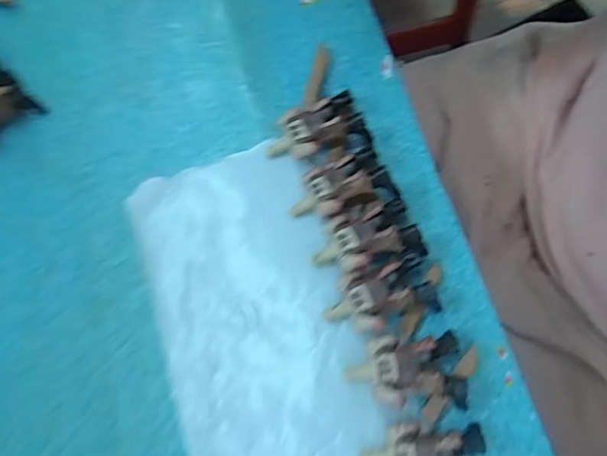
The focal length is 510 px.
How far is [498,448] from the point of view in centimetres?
26.0

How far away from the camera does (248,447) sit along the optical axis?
0.262 meters

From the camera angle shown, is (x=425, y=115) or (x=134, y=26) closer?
(x=134, y=26)

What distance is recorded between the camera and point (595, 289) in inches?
15.20

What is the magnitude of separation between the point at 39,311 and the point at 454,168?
1.092 feet

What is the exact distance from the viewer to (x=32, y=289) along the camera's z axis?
290mm

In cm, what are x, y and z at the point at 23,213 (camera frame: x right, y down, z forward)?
(-16.8, -0.8, 30.5)

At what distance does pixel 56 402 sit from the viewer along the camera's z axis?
269 millimetres

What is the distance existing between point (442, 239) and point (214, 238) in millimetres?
132

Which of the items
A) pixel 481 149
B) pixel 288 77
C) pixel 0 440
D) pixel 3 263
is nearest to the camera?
pixel 0 440

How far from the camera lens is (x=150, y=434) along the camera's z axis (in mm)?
265

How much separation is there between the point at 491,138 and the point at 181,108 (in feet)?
0.865

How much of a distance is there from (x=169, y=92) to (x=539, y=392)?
1.165ft

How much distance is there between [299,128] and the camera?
302 millimetres

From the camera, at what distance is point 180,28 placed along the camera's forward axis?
1.126 ft

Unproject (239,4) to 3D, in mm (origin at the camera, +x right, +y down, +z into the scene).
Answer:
(-44, -152, 349)

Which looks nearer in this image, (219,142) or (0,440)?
(0,440)

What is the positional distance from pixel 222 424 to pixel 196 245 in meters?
0.097

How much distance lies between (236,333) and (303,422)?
5.9 centimetres

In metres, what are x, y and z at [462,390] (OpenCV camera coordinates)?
(0.079, 0.081, 0.254)

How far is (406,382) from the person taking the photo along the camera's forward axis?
25.3 centimetres

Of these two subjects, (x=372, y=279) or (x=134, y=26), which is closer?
(x=372, y=279)

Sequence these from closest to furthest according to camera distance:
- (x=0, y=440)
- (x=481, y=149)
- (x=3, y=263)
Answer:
(x=0, y=440), (x=3, y=263), (x=481, y=149)
